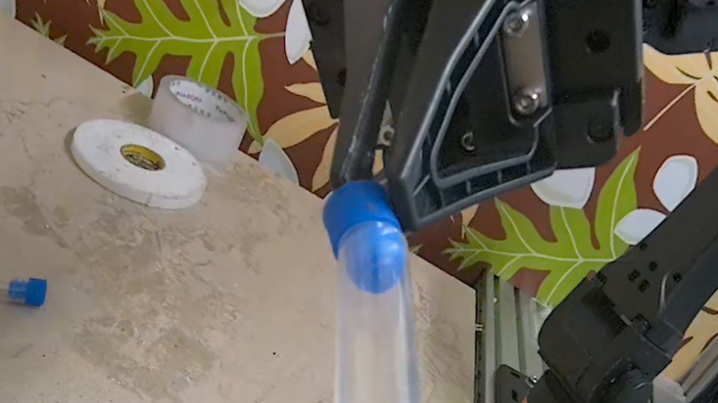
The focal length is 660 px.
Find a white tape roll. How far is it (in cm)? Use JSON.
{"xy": [125, 155], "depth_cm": 61.1}
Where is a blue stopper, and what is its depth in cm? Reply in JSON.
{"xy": [360, 220], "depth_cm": 13.8}
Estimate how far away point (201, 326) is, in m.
0.489
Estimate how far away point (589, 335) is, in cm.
49.0
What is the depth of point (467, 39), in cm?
15.4
